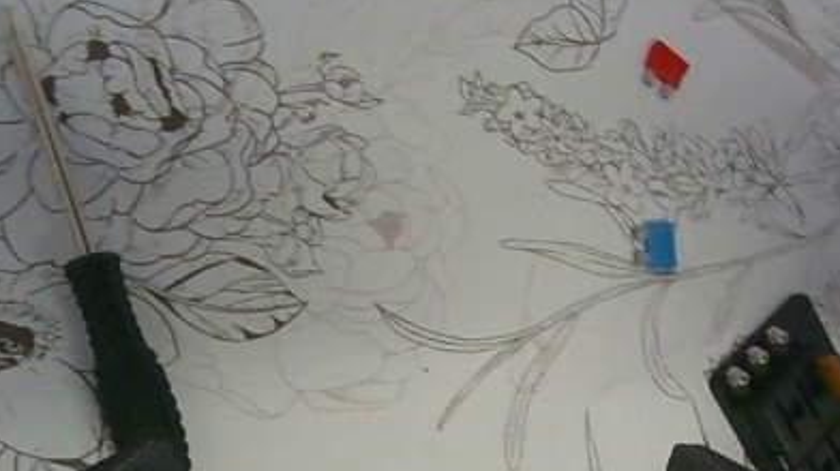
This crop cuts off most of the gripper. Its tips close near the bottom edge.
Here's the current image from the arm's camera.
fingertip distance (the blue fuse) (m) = 0.225
